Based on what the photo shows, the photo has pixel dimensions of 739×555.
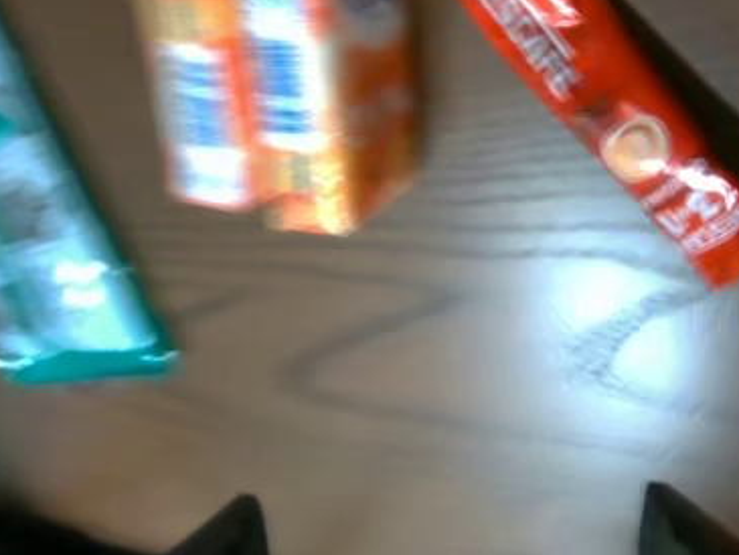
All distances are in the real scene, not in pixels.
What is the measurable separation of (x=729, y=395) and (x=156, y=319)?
26.8 cm

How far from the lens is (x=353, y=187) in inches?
7.65

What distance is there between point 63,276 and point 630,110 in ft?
0.916

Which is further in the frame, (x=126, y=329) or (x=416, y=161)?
(x=126, y=329)

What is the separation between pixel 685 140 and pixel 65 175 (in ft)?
0.881

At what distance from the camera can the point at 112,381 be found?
397 mm

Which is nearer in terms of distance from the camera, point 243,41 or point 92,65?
point 243,41

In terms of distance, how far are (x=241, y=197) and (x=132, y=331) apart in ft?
0.532

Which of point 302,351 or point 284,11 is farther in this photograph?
point 302,351

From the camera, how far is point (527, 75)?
193 mm

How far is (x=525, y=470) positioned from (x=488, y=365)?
52 mm

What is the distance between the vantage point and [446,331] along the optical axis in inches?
10.22

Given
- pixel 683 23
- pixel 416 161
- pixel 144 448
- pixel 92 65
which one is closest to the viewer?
pixel 683 23

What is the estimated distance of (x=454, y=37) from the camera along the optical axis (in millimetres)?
208

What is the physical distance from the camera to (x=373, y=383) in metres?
0.292

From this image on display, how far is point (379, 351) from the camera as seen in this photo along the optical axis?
0.924 ft

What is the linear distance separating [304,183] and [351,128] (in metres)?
0.021

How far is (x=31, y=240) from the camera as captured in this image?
34.3cm

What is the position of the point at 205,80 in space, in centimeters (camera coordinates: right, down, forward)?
(-4.6, -5.6, 19.7)

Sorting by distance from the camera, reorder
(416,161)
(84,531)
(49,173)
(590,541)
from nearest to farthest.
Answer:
1. (416,161)
2. (590,541)
3. (49,173)
4. (84,531)

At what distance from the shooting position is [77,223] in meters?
0.324

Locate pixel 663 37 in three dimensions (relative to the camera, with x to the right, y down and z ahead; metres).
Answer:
(0.082, -0.067, 0.177)

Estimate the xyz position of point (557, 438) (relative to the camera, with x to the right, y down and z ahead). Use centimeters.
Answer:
(7.5, 6.4, 25.4)
